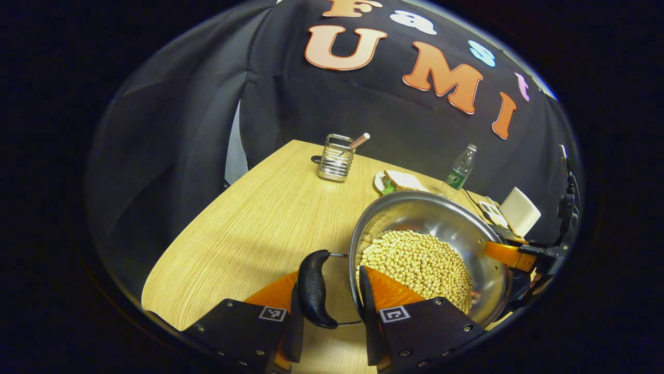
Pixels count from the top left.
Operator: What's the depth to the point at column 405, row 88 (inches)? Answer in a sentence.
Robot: The z-distance from the camera to the point at column 405, row 88 is 19.2 in.
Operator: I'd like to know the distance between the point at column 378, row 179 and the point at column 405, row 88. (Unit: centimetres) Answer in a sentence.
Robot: The distance from the point at column 378, row 179 to the point at column 405, row 88 is 44.3 cm.
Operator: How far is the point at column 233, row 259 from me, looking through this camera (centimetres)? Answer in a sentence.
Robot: The distance between the lens and the point at column 233, row 259 is 17.4 cm.
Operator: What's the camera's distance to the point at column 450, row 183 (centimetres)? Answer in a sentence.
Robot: From the viewpoint of this photo, the point at column 450, row 183 is 42.9 cm away.
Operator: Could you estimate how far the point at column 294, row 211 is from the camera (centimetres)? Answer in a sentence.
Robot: Measured from the camera, the point at column 294, row 211 is 29.1 cm away.
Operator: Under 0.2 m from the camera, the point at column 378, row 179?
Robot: no
